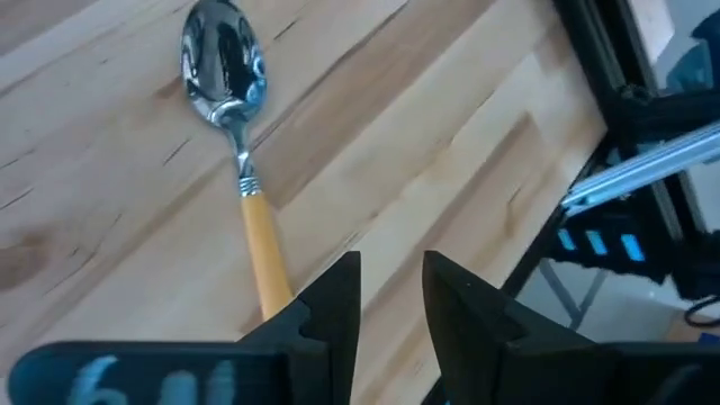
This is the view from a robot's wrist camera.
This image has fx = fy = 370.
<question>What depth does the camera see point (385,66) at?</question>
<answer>25 cm</answer>
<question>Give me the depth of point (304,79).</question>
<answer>22 cm</answer>
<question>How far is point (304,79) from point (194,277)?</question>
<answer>13 cm</answer>
